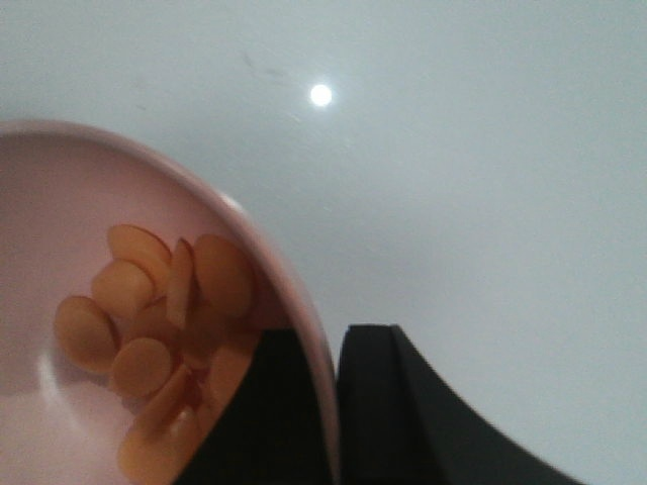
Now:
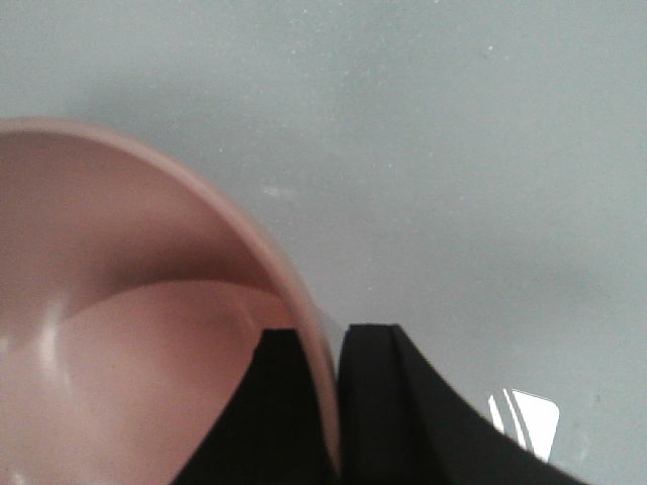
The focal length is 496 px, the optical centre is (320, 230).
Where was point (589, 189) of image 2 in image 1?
out of view
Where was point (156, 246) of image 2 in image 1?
hidden
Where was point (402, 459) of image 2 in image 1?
on the gripper
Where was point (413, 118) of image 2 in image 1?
[540, 330]
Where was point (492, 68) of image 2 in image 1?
[589, 303]
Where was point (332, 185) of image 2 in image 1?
[487, 369]
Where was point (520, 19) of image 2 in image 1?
[604, 276]
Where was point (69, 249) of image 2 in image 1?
hidden
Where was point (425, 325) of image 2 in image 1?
hidden
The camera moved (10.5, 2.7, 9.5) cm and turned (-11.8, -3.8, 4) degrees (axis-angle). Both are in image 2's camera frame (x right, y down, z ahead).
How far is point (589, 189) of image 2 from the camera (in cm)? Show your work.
Same point in image 1: out of view, so can't triangulate
Depth ≈ 15.8 cm
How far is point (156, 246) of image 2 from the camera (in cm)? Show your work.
Same point in image 1: hidden, so can't triangulate
Depth ≈ 14.5 cm
